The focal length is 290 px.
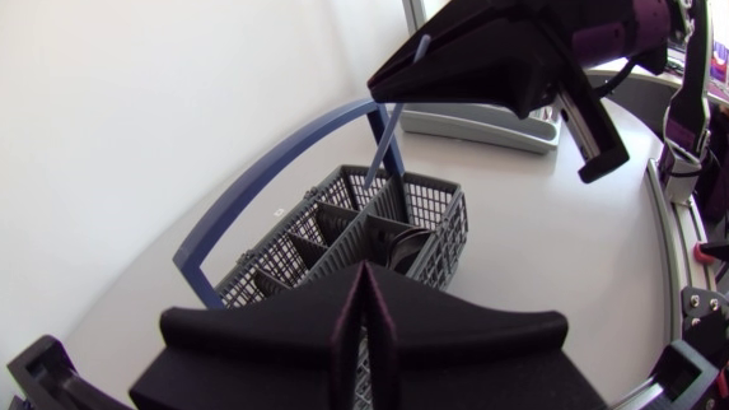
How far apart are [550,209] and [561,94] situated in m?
0.306

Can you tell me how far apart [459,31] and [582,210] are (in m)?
0.359

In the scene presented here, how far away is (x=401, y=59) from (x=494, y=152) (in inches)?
16.80

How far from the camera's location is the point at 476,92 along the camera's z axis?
118 millimetres

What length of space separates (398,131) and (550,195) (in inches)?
14.39

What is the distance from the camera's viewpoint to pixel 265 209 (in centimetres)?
52.4

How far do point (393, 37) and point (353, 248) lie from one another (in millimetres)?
1193

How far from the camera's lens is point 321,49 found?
2.765 ft

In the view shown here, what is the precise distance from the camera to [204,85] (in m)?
0.573

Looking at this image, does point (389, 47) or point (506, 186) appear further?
point (389, 47)

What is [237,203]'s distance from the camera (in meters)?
0.150

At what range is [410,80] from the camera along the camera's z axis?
0.398 ft

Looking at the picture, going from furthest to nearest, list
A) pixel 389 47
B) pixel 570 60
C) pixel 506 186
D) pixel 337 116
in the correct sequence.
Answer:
pixel 389 47 → pixel 506 186 → pixel 337 116 → pixel 570 60

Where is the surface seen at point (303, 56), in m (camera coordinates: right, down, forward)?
(-0.189, -0.456, 0.794)

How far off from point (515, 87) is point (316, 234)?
0.874 ft

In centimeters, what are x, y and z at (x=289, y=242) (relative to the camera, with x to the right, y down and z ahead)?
(-7.9, 4.0, 29.5)

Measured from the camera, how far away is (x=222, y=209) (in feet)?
0.478

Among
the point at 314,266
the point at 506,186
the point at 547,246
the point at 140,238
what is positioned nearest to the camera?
the point at 314,266

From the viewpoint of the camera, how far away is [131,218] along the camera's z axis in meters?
0.491

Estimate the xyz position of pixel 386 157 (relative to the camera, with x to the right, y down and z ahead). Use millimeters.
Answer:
(22, -48, 285)

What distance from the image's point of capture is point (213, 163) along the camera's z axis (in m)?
0.647

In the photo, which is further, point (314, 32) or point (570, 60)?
point (314, 32)
